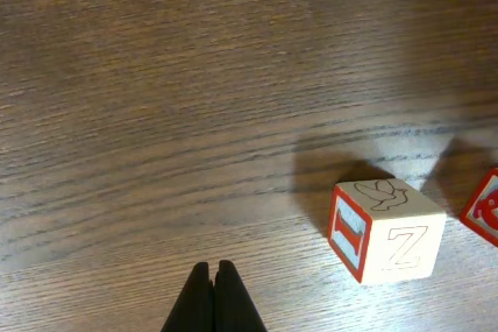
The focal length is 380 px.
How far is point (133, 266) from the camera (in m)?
0.158
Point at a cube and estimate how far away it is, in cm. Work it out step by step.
Pixel: (385, 230)
Endpoints: (328, 231), (442, 231)
Size in the image = 442 - 328 = 114 px
Actual size: about 4.3 cm
Distance = focal length * actual size / size in the image = 380 * 4.3 / 114 = 14.3 cm
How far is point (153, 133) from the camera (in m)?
0.139
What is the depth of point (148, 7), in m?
0.124
